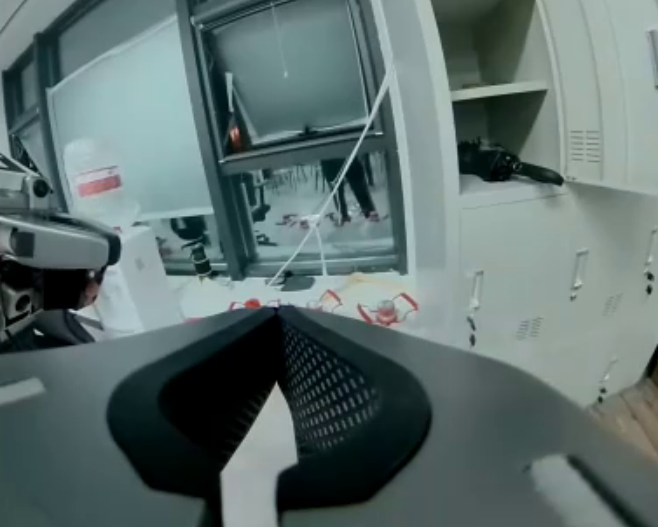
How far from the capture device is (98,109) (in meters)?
1.178

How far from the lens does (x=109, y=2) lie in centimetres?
83.2

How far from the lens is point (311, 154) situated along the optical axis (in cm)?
115.7

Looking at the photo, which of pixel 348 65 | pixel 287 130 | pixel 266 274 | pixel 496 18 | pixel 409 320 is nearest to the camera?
pixel 496 18

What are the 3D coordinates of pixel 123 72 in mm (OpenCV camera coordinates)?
(-1315, -1152, 1054)

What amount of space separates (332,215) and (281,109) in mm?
669

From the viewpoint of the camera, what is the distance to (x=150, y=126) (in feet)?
3.935

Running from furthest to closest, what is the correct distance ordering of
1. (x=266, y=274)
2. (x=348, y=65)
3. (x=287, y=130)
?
1. (x=266, y=274)
2. (x=287, y=130)
3. (x=348, y=65)

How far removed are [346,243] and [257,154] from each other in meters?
0.715

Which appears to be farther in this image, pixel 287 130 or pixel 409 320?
pixel 287 130

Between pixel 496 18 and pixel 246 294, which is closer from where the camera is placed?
pixel 496 18

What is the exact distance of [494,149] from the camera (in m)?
0.538

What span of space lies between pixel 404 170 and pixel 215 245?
1.192 meters

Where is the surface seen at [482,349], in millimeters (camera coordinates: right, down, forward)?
(399, 240, 682)

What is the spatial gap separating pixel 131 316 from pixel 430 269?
1.200m

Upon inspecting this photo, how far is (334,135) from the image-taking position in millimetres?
1274

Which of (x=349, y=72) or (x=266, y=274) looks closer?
(x=349, y=72)

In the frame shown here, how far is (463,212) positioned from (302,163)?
848 mm

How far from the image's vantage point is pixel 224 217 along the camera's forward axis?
1.311m

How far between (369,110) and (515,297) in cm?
107.0

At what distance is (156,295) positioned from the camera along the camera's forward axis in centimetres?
113.0

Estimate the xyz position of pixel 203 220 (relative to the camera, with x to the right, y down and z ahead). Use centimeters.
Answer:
(-78.5, -24.1, 152.3)

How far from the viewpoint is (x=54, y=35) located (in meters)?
0.915
